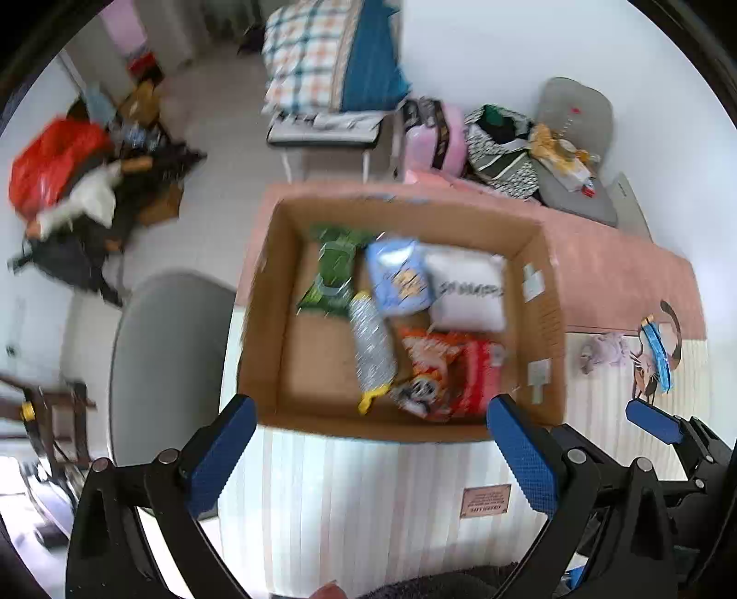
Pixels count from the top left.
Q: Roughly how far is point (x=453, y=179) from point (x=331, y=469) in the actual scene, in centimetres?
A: My estimate is 96.9 cm.
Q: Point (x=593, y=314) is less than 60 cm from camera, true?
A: yes
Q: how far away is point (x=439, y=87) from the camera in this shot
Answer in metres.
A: Around 0.830 m.
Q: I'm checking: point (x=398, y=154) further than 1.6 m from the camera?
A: no
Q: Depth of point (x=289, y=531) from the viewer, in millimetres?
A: Roughly 290 mm from the viewpoint.
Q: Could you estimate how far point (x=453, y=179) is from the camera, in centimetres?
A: About 91.4 cm.
